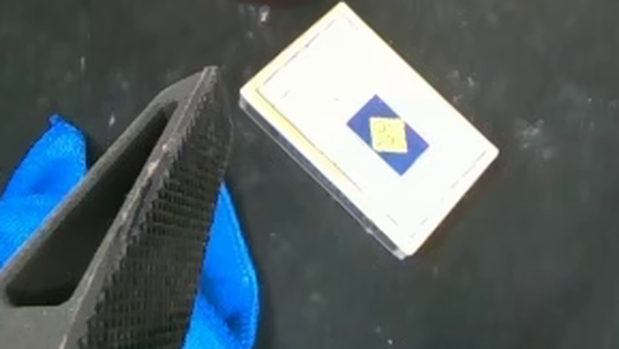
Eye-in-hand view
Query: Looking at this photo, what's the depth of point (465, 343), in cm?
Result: 29.1 cm
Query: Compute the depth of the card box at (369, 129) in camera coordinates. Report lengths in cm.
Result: 29.0 cm
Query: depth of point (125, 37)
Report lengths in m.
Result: 0.303 m
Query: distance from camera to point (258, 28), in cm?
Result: 31.1 cm
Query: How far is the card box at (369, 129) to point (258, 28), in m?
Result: 0.070 m
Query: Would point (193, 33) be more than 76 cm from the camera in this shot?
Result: No
